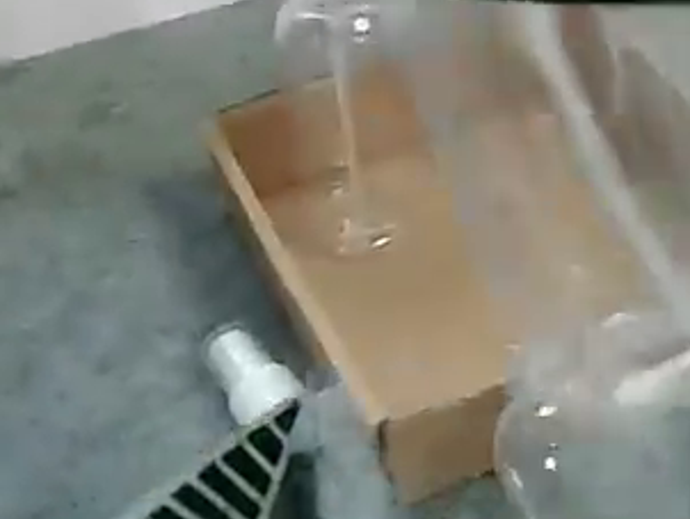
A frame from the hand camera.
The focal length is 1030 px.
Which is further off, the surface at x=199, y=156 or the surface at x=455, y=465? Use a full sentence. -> Between the surface at x=199, y=156 and the surface at x=455, y=465, the more distant from the lens is the surface at x=199, y=156.
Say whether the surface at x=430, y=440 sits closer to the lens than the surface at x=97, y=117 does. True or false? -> True
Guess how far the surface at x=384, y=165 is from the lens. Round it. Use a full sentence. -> From where the picture was taken, the surface at x=384, y=165 is about 0.37 metres away.
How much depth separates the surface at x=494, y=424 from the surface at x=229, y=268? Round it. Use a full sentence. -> The distance from the camera to the surface at x=229, y=268 minus the distance to the surface at x=494, y=424 comes out to 0.08 metres.
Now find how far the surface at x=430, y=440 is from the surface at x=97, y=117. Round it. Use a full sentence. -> The surface at x=430, y=440 lies at a distance from the surface at x=97, y=117 of about 0.22 metres.
